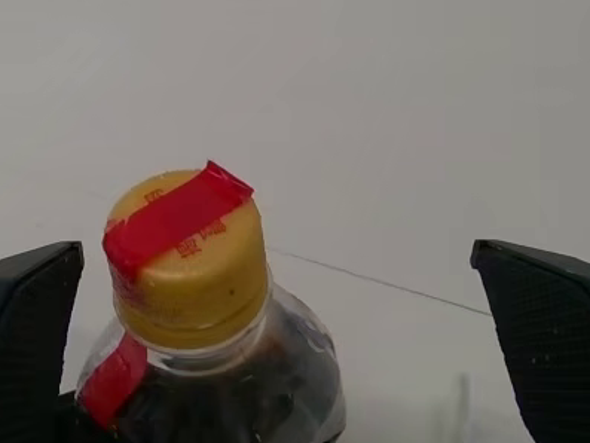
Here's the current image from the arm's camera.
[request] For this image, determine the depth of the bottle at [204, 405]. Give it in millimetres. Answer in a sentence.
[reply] The estimated depth of the bottle at [204, 405] from the camera is 108 millimetres.
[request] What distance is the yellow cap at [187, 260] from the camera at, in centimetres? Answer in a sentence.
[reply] Looking through the camera, the yellow cap at [187, 260] is about 9.0 centimetres away.
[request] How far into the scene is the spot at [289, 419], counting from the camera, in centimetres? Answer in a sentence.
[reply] The depth of the spot at [289, 419] is 11.8 centimetres.
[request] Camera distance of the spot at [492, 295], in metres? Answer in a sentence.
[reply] Along the camera's viewing axis, the spot at [492, 295] is 0.103 metres out.
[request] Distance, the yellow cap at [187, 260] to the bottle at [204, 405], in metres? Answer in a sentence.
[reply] The distance from the yellow cap at [187, 260] to the bottle at [204, 405] is 0.033 metres.
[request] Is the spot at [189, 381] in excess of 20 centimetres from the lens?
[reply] No
